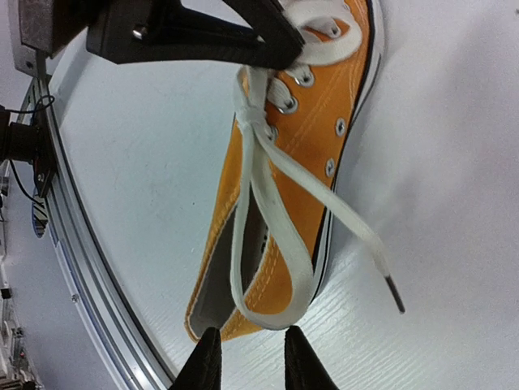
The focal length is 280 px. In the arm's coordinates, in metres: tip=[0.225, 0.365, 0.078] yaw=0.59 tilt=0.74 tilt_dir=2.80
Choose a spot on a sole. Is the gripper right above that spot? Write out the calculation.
Sole: pixel (321, 256)
Spot straight below the gripper: (271, 326)
Offset right in the image ≈ 0.006 m
Offset up in the image ≈ 0.024 m
Image right, in the arm's axes = (cos(yaw), sin(yaw)) = (cos(0.59), sin(0.59)) = (0.831, 0.556)
Image up, in the arm's axes = (-sin(yaw), cos(yaw)) = (-0.556, 0.831)
Move = offset right · image right + offset up · image up = 0.006 · (0.831, 0.556) + 0.024 · (-0.556, 0.831) = (-0.008, 0.023) m
Goal = tip + move = (0.225, 0.365) + (-0.008, 0.023) = (0.217, 0.388) m
Length of the move = √((-0.008)² + 0.023²) = 0.024 m
Lined up (within 0.02 m)? 0.024 ≥ 0.02, so no
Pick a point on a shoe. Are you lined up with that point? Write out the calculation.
Shoe: pixel (265, 255)
Spot straight below the gripper: (271, 326)
Offset right in the image ≈ -0.006 m
Offset up in the image ≈ 0.028 m
Image right, in the arm's axes = (cos(yaw), sin(yaw)) = (cos(0.59), sin(0.59)) = (0.831, 0.556)
Image up, in the arm's axes = (-sin(yaw), cos(yaw)) = (-0.556, 0.831)
Move = offset right · image right + offset up · image up = -0.006 · (0.831, 0.556) + 0.028 · (-0.556, 0.831) = (-0.021, 0.020) m
Goal = tip + move = (0.225, 0.365) + (-0.021, 0.020) = (0.204, 0.385) m
Length of the move = √((-0.021)² + 0.020²) = 0.029 m
Lined up (within 0.02 m)? 0.029 ≥ 0.02, so no
